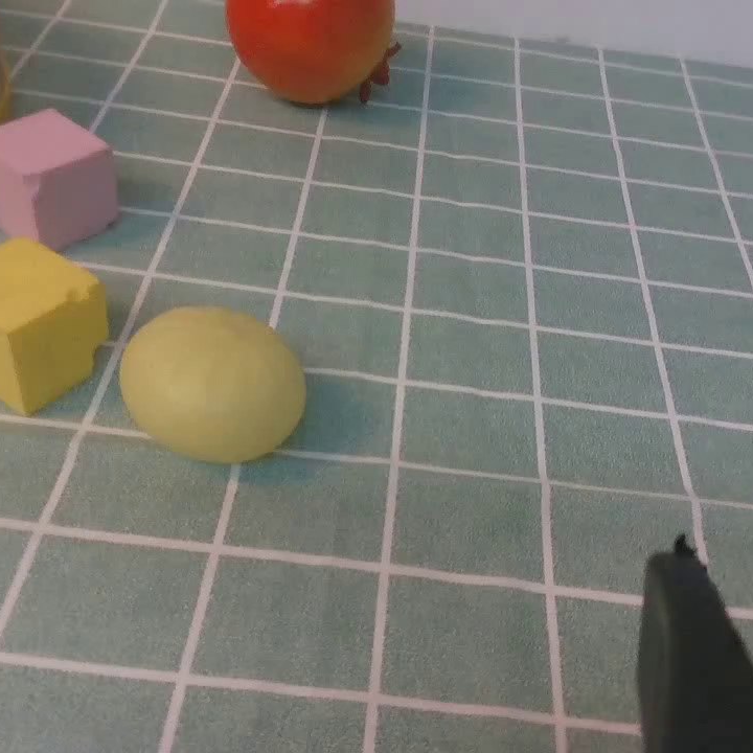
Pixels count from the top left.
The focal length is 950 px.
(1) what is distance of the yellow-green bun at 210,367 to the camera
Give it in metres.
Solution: 0.266
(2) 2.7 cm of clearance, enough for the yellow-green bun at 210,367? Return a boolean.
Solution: false
